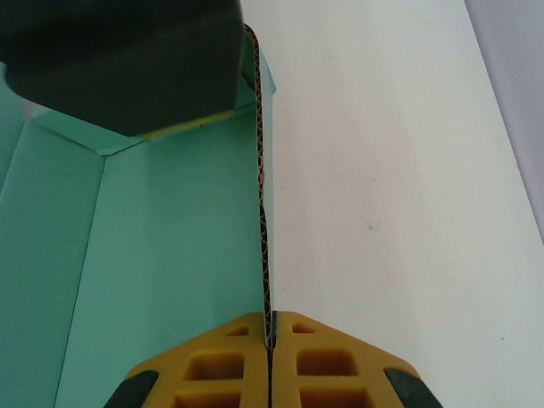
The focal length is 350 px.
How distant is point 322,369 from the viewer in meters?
0.074

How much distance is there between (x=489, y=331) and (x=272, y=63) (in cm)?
29.0

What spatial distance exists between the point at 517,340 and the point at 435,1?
348 millimetres

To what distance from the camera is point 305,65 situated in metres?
0.259

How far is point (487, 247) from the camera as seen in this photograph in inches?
12.75

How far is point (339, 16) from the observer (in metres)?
0.287

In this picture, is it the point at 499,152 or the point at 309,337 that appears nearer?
the point at 309,337

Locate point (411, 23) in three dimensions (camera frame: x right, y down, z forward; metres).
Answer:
(0.135, -0.176, 0.334)

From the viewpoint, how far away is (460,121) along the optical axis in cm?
34.2

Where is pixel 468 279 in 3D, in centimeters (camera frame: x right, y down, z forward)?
(17.2, 6.6, 30.2)

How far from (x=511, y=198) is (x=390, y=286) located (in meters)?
0.203

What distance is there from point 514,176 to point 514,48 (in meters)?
0.154

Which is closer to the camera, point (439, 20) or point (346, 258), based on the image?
point (346, 258)

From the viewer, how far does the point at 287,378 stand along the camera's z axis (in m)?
0.062

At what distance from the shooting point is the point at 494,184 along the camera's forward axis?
350 millimetres

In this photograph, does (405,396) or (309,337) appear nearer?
(405,396)

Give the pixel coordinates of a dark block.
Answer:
(120, 59)

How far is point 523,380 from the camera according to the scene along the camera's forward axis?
1.021 feet
